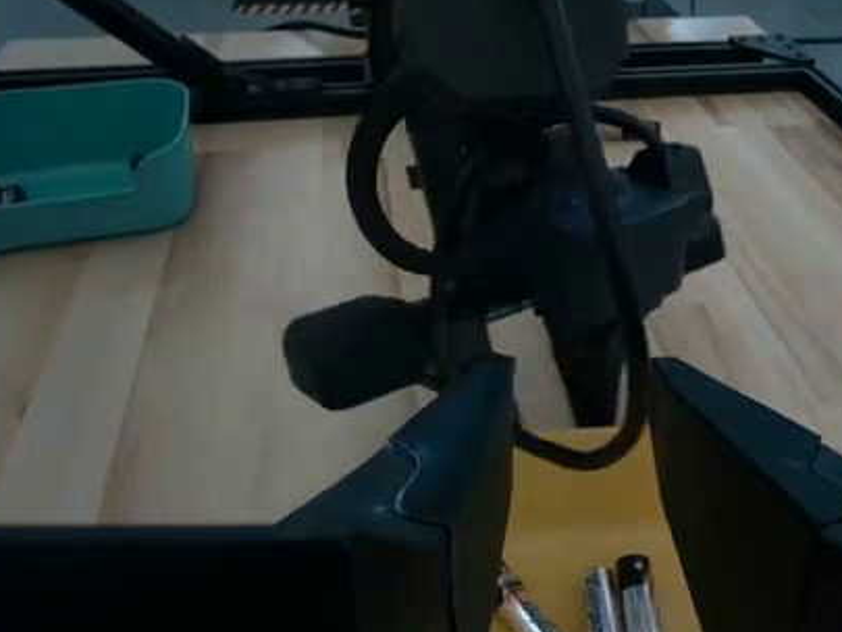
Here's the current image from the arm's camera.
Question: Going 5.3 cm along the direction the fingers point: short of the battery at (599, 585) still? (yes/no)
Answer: yes

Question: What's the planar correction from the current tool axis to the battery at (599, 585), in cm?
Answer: 2.3 cm to the right / 15.0 cm down

